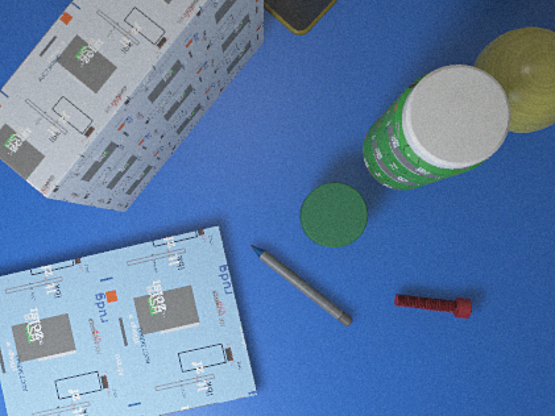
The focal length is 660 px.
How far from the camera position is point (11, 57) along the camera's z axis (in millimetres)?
523

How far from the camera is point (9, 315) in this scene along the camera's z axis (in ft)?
1.65

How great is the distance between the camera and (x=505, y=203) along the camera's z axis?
0.53 meters

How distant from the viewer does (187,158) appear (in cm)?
52.3

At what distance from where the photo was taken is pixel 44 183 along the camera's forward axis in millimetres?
329

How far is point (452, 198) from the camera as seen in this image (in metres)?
0.53

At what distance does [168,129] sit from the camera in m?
0.45

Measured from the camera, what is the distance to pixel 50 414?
50.0 centimetres
